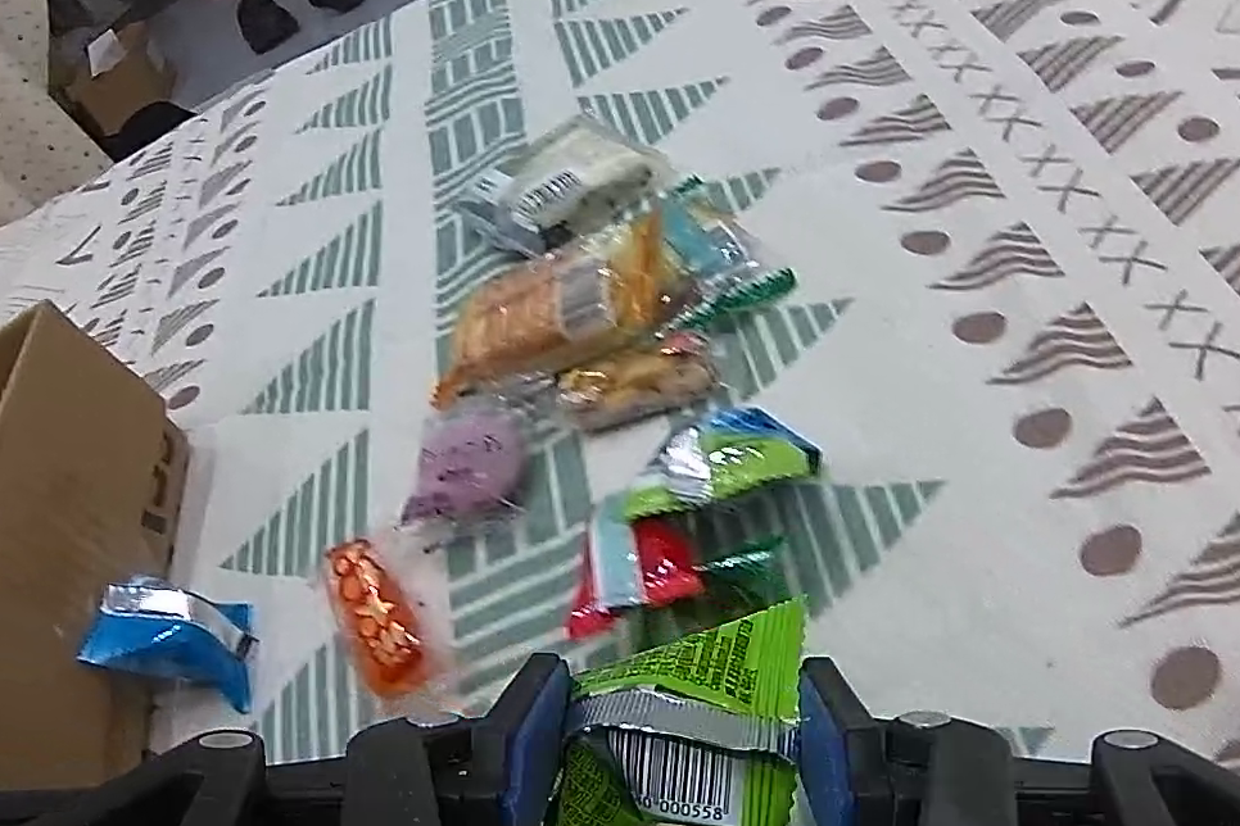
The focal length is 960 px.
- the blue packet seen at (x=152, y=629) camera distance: 28 cm
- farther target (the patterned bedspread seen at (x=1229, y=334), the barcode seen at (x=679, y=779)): the patterned bedspread
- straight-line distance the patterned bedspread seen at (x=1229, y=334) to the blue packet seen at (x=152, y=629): 36 cm
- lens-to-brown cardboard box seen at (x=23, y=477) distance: 27 cm
